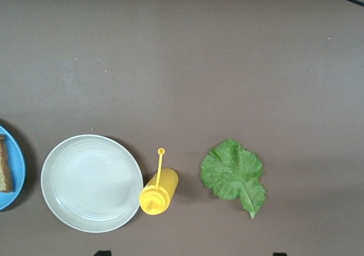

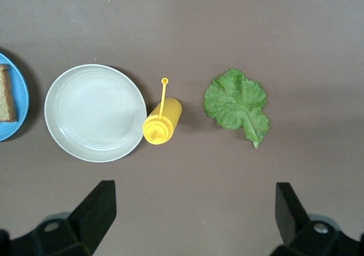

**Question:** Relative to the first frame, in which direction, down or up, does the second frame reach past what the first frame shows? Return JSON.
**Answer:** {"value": "down"}

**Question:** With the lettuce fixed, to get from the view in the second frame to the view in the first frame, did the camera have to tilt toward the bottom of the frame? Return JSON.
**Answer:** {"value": "no"}

